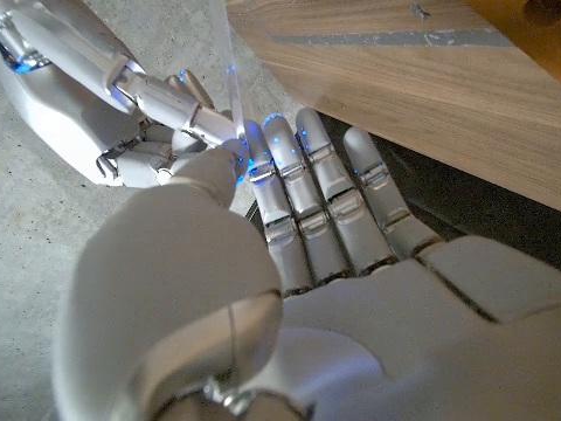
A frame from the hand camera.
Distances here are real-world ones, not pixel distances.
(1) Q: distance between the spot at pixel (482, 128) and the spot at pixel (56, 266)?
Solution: approx. 109.0 centimetres
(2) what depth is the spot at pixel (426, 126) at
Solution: approx. 41.0 centimetres
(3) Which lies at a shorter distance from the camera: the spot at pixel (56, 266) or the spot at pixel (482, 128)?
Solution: the spot at pixel (482, 128)
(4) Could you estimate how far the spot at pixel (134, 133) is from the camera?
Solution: approx. 20.7 centimetres
